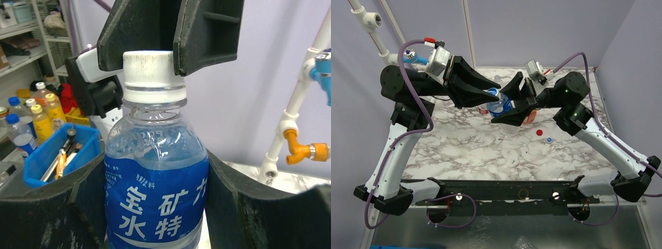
<question>Work out whether point (1, 142) or the blue-labelled bottle at pixel (155, 202) is the more distant one. Reply in plain English.</question>
<answer>Point (1, 142) is farther.</answer>
<question>Work out whether point (127, 192) or point (314, 178) is the more distant one. Reply in plain English.</question>
<answer>Point (314, 178) is farther.</answer>
<question>Work out whether point (8, 147) or point (117, 56) is the more distant one. Reply in plain English.</question>
<answer>Point (8, 147) is farther.</answer>
<question>Work out whether point (232, 211) or point (172, 209) is the more distant one. Reply in plain English.</question>
<answer>Point (172, 209) is farther.</answer>
<question>Compute the norm of the vector from the blue-labelled bottle at pixel (155, 202) to point (1, 142). Roughly is fine. Reply in plain English.</question>
<answer>My estimate is 242 centimetres.</answer>
